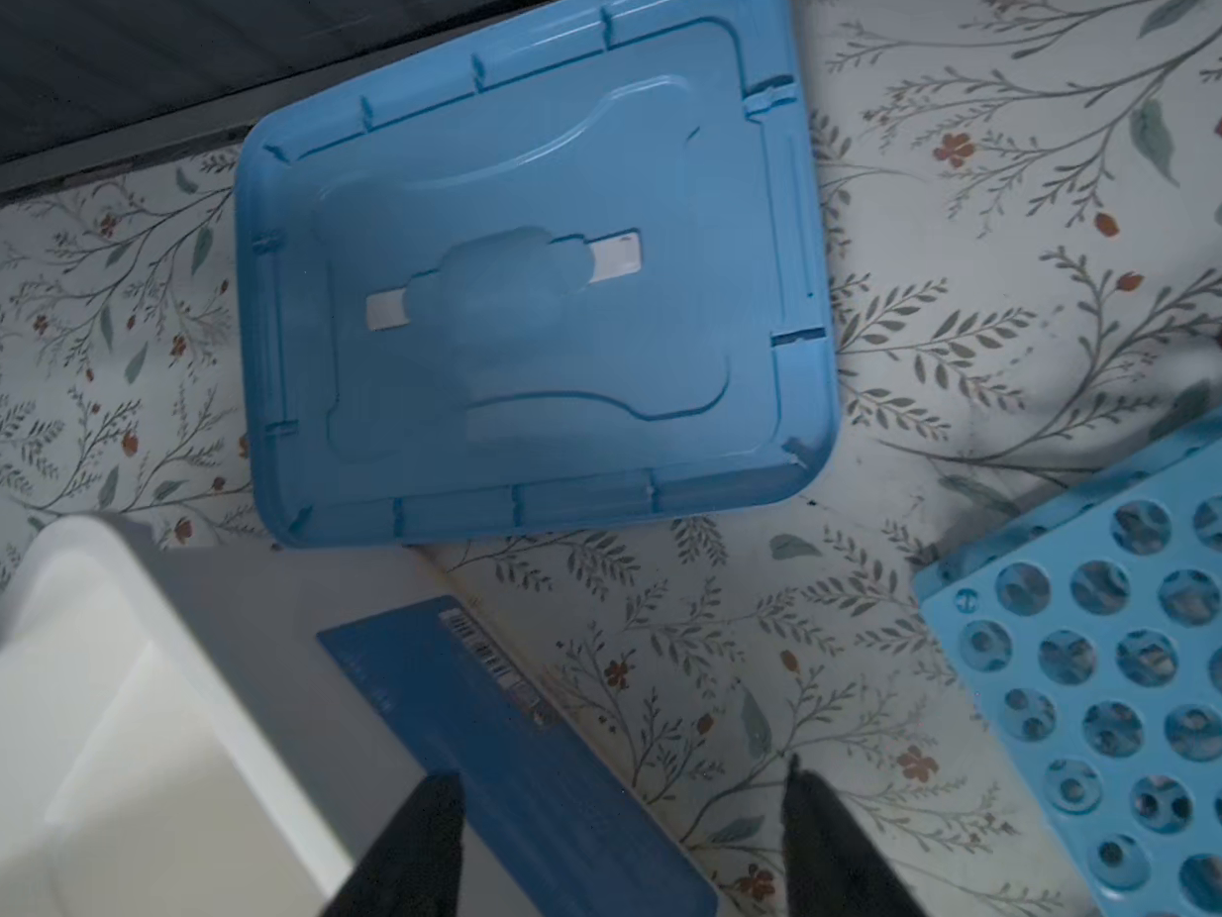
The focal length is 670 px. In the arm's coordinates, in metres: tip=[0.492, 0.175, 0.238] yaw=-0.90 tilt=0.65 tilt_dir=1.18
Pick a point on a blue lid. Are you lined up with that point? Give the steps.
Blue lid: pixel (534, 275)
Going straight down, the gripper lands at: (786, 587)
Offset right in the picture ≈ -0.124 m
Offset up in the picture ≈ 0.147 m
Picture right, in the arm's axes = (cos(yaw), sin(yaw)) = (cos(-0.90), sin(-0.90)) = (0.622, -0.783)
Picture up, in the arm's axes = (-sin(yaw), cos(yaw)) = (0.783, 0.622)
Move = offset right × picture right + offset up × picture up = -0.124 × (0.622, -0.783) + 0.147 × (0.783, 0.622) = (0.038, 0.189) m
Goal = tip + move = (0.492, 0.175) + (0.038, 0.189) = (0.530, 0.364) m
Length of the move = √(0.038² + 0.189²) = 0.193 m
Lined up (within 0.02 m)? 0.193 ≥ 0.02, so no
